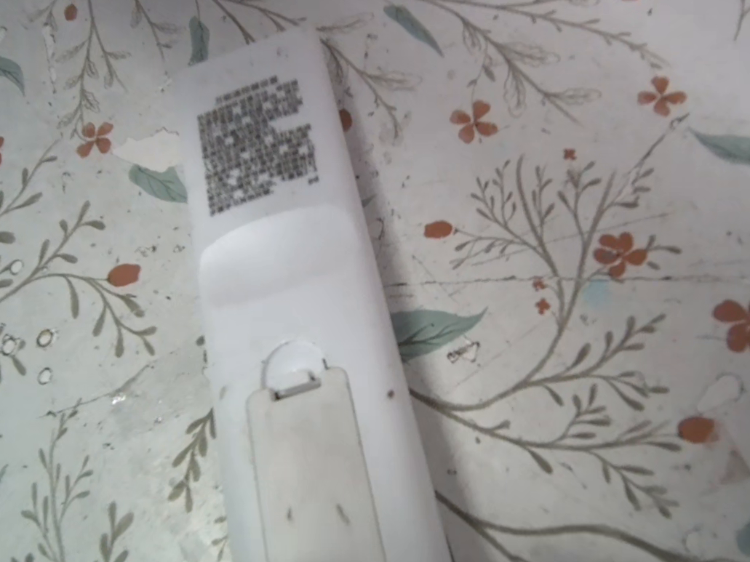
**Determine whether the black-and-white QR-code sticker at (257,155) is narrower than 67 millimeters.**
yes

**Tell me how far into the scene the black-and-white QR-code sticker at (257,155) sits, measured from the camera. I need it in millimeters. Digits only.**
137

